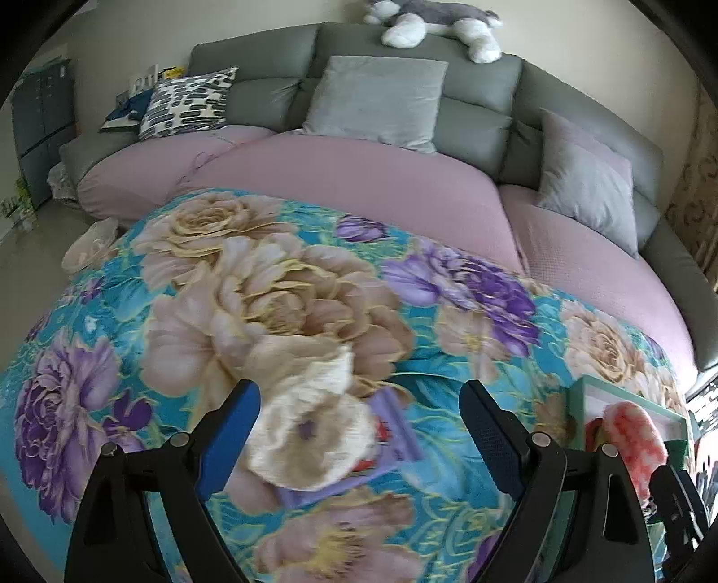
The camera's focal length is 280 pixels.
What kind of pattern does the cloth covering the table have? Large flowers on a turquoise background
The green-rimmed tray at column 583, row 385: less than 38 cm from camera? Yes.
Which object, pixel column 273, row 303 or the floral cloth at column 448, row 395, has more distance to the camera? pixel column 273, row 303
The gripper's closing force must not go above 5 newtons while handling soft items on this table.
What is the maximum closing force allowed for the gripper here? The maximum closing force is 5 newtons.
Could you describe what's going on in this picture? Two dark gripper fingers reach over a table covered with a bright floral cloth, where a cream-coloured fabric item lies by a purple packet and a green-rimmed container holds some items. Behind the table is a large grey-green sofa with pink seat covers and several cushions. A grey and white plush toy rests on top of the sofa back.
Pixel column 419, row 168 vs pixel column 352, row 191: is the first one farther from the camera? Yes.
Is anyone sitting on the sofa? No, nobody is.
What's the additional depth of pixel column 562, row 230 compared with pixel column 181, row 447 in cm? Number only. 43.2
